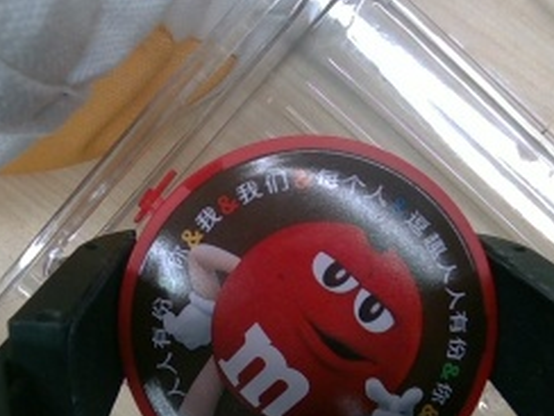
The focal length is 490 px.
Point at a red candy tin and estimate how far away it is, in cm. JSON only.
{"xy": [307, 328], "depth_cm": 6.8}
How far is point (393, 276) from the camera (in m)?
0.07
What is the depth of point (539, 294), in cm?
6.9
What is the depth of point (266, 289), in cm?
6.8
